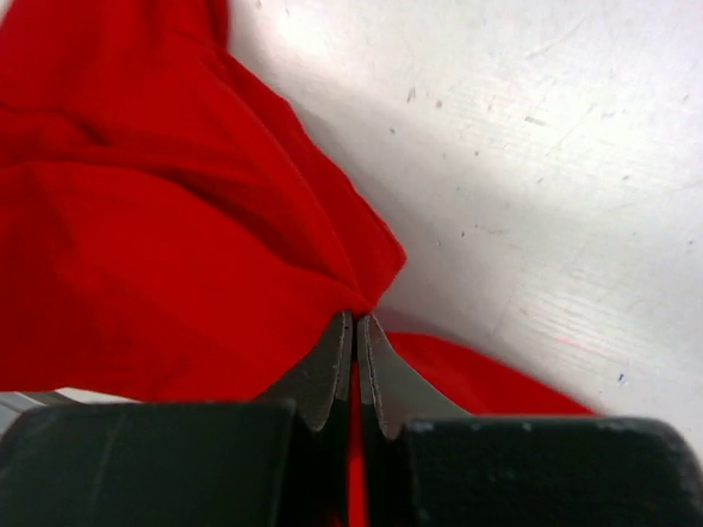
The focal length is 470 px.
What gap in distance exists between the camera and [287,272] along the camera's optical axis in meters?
0.236

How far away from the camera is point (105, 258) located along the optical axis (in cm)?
27.1

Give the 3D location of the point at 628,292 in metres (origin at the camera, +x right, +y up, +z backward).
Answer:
(0.140, -0.015, -0.233)

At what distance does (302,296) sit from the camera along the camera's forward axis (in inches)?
9.19

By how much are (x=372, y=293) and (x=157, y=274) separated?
0.127 meters

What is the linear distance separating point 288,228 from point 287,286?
0.030 m

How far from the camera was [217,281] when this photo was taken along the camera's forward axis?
258 mm

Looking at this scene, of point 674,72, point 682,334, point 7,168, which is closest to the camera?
point 674,72

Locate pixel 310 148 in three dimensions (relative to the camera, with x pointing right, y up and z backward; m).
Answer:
(-0.021, 0.059, -0.243)

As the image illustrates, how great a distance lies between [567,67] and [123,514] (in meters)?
0.248

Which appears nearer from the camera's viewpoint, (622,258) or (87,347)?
(622,258)

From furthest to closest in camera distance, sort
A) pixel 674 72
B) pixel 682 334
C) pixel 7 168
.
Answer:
pixel 7 168 > pixel 682 334 > pixel 674 72

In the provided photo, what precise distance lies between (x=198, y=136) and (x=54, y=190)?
9.5 cm

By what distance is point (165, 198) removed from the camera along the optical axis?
25.7cm

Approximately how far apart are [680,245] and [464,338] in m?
0.116

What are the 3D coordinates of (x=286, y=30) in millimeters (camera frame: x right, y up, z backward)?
(-34, 123, -248)

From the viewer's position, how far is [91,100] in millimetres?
267

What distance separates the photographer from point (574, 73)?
21.9cm

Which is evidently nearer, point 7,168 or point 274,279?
point 274,279

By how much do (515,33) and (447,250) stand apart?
4.35 inches

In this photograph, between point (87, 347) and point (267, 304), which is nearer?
point (267, 304)

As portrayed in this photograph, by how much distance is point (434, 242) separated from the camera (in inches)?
9.92

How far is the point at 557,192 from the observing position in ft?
0.759
